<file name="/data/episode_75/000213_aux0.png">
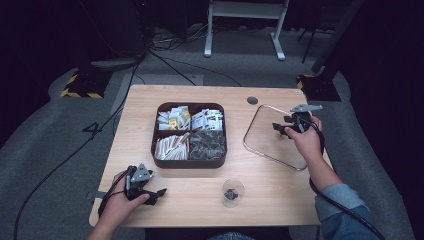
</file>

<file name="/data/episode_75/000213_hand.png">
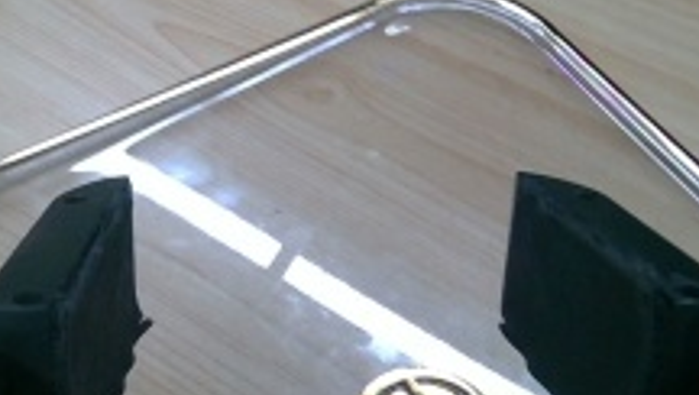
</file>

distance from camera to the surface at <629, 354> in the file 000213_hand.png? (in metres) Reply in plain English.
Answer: Along the camera's viewing axis, the surface at <629, 354> in the file 000213_hand.png is 0.080 m out.
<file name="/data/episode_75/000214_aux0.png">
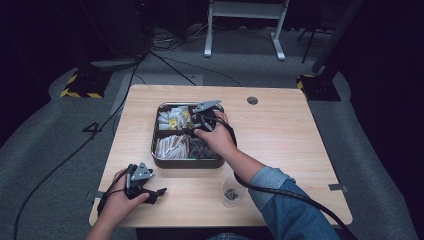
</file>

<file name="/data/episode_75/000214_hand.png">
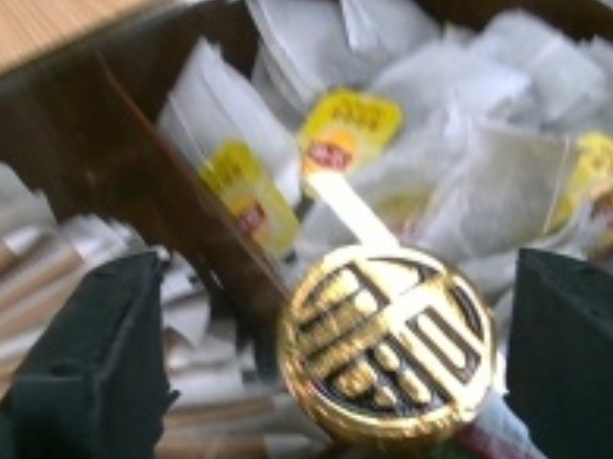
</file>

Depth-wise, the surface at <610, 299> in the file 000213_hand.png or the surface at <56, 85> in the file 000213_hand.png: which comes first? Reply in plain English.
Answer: Of the surface at <610, 299> in the file 000213_hand.png and the surface at <56, 85> in the file 000213_hand.png, the camera is closer to the surface at <610, 299> in the file 000213_hand.png.
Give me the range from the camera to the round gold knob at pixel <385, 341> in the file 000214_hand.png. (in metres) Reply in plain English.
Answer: The camera depth at the round gold knob at pixel <385, 341> in the file 000214_hand.png is 0.104 m.
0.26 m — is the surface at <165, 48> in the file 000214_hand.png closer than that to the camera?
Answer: yes
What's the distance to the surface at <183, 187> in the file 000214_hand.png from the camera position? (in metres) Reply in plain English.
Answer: Looking through the camera, the surface at <183, 187> in the file 000214_hand.png is about 0.170 m away.
